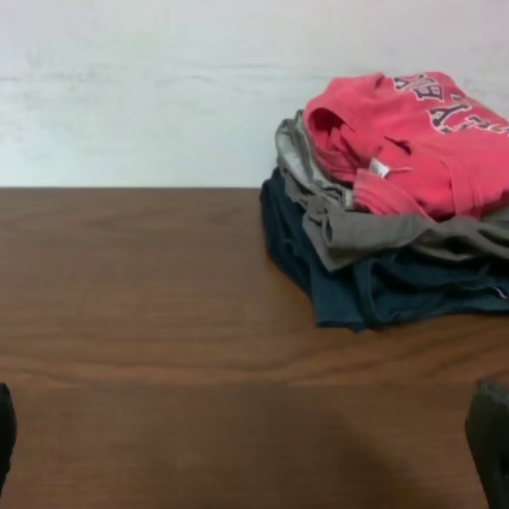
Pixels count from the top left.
Fingertips: closer than 17 centimetres to the red fabric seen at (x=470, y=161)? Answer: No
